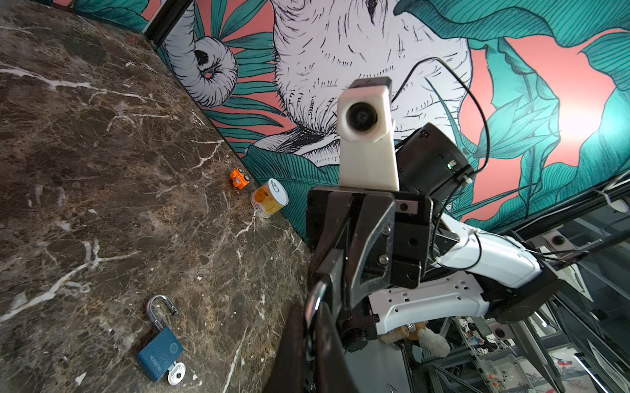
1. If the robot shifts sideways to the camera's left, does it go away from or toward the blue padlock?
toward
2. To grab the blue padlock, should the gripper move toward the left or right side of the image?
left
